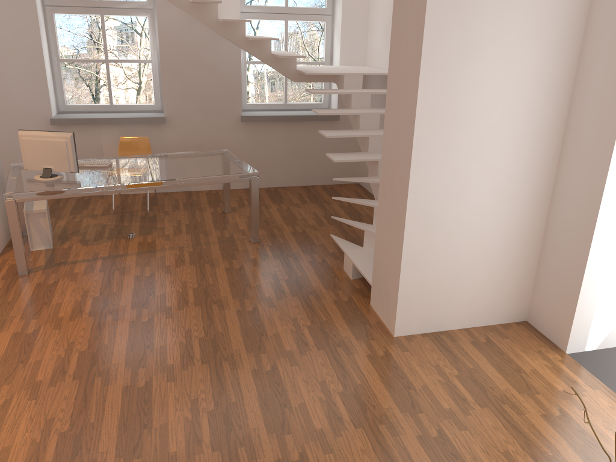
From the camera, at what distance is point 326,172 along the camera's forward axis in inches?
298

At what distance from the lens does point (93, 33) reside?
318 inches

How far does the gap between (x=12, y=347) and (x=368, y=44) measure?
5477 millimetres

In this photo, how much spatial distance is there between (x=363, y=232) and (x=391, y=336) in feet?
6.94

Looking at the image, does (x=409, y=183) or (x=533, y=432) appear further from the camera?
(x=409, y=183)

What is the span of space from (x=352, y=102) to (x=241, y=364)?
336cm

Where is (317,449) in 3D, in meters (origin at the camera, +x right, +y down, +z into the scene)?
(0.05, 1.17, 2.86)

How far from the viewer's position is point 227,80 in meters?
6.79

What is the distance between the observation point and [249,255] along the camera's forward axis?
5233mm

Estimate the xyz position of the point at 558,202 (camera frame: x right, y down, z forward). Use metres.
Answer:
(1.76, -0.20, 3.76)

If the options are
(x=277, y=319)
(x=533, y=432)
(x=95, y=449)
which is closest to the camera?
(x=95, y=449)

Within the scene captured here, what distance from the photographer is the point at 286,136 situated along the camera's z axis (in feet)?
23.7

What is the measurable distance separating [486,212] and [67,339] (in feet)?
10.1

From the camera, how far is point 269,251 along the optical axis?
5.33m

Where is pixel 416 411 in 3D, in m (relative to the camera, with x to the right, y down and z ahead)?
(0.64, 1.07, 3.17)

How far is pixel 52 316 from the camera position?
4062mm

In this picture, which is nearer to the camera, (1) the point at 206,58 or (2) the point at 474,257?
(2) the point at 474,257

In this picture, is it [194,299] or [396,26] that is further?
[194,299]

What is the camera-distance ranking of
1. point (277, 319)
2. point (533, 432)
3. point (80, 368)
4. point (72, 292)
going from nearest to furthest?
point (533, 432) → point (80, 368) → point (277, 319) → point (72, 292)

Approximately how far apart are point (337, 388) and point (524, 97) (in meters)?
2.24

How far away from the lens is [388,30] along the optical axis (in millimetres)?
6393

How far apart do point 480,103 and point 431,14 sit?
0.66 meters

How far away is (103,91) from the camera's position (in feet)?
27.6
